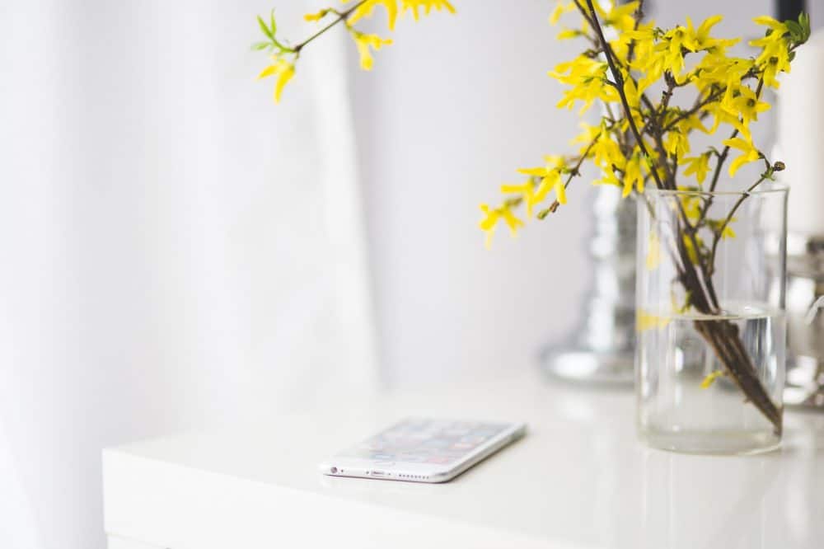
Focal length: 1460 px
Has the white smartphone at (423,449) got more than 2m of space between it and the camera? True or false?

false

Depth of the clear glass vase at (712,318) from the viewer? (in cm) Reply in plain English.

The estimated depth of the clear glass vase at (712,318) from the camera is 101.6cm.

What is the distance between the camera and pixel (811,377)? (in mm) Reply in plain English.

From the lens, pixel (811,377) is about 1174mm away.

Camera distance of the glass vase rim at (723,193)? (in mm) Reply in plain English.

Along the camera's viewing axis, the glass vase rim at (723,193) is 1007mm out.

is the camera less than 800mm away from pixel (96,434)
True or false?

false

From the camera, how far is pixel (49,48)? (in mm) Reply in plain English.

Relative to the camera, pixel (49,48) sits at a depth of 1197mm.

